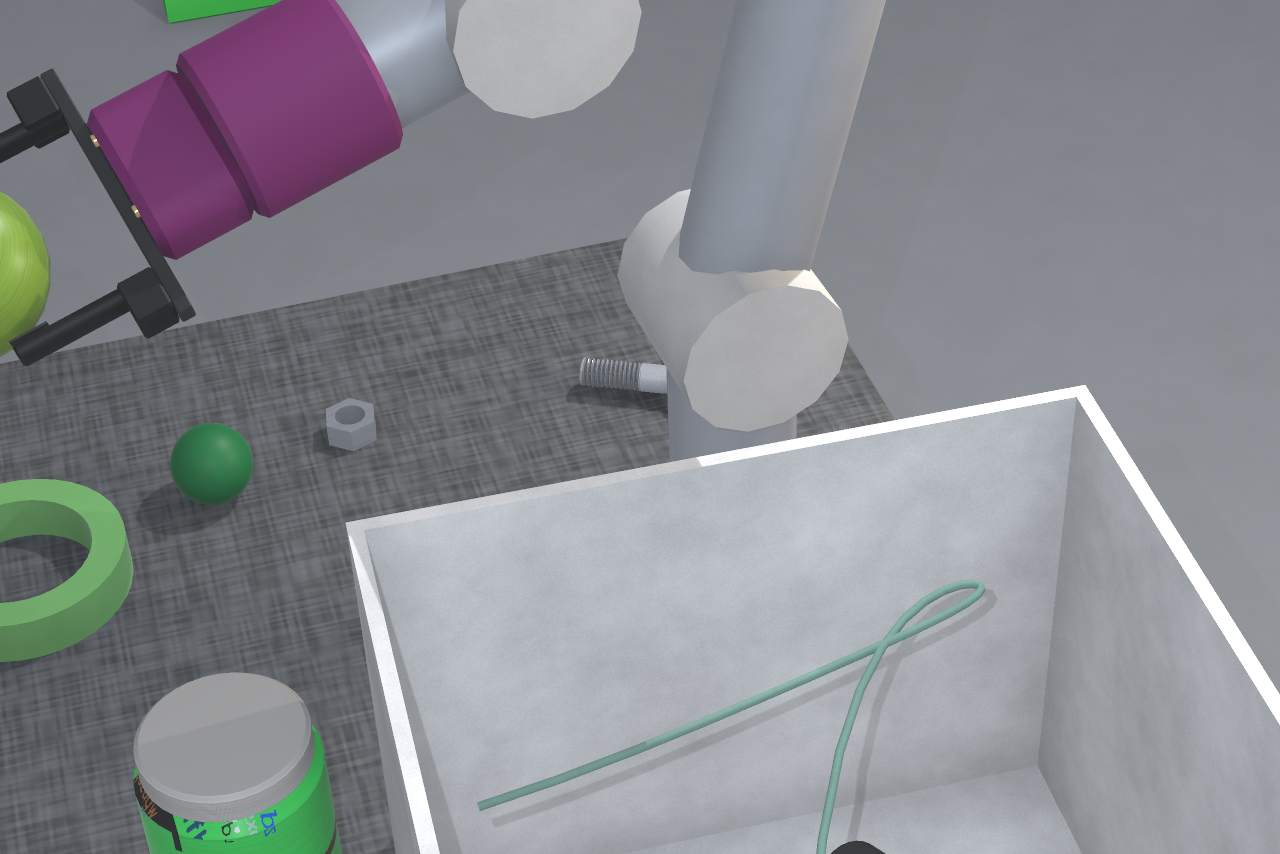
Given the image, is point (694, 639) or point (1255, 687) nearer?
point (1255, 687)

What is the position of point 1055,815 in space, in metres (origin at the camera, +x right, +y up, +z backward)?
(0.186, -0.174, -1.073)

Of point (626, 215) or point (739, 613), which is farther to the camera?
point (626, 215)

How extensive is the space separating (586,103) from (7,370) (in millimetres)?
1472

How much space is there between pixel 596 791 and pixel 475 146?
173.3 centimetres

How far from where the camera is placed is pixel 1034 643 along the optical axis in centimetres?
104.4

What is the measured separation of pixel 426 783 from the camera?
1.006 m

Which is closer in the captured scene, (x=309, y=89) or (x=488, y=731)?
(x=309, y=89)

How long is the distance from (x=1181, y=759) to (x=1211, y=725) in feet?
0.132

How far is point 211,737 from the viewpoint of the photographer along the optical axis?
0.949 metres

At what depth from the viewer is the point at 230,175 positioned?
2.982ft

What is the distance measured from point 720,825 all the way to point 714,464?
8.35 inches

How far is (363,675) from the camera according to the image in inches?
45.65

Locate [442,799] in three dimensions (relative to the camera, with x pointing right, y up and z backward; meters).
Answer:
(-0.084, -0.158, -1.015)

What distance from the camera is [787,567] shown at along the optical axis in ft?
3.209

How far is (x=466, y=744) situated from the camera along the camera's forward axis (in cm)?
99.7

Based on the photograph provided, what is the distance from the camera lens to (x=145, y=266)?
253.7 cm
